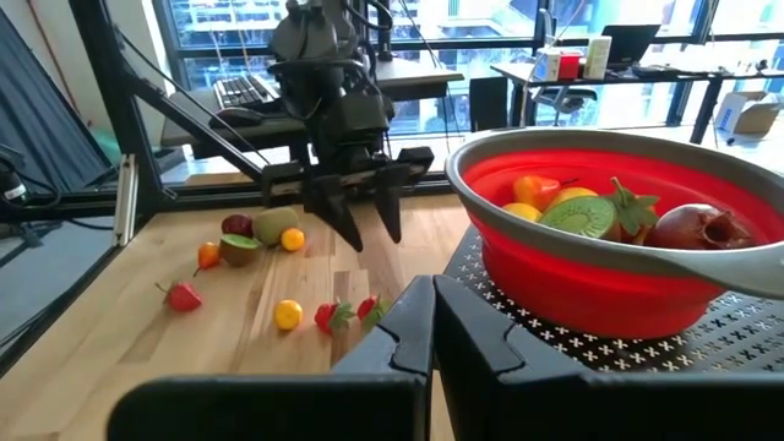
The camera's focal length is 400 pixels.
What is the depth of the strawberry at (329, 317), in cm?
42.1
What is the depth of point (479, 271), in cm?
29.2
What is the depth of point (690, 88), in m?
3.484
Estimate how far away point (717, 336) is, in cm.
22.9
